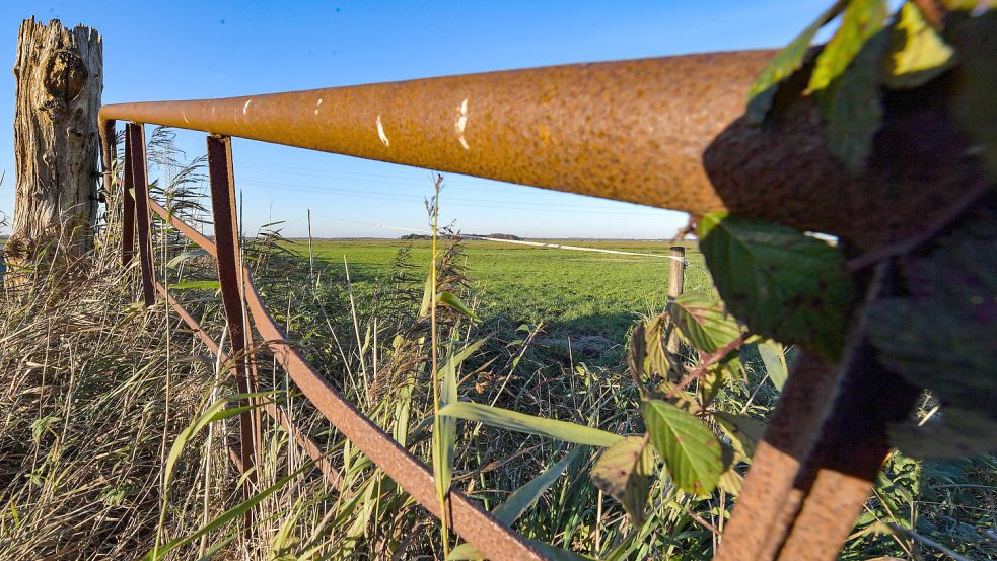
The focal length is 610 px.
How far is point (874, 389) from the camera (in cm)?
42.7
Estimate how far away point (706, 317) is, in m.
0.58
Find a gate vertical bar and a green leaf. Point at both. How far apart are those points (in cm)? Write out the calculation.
Gate vertical bar: pixel (232, 287), depth ≈ 137.8 cm
Green leaf: pixel (530, 424), depth ≈ 82.3 cm
Gap in the image plane ≈ 66.3 cm
Depth gap = 137.8 - 82.3 = 55.5 cm
Straight-line distance = √(gap in the image plane² + depth gap²) = √(66.3² + 55.5²) = 86.5 cm
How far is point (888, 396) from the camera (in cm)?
43.1
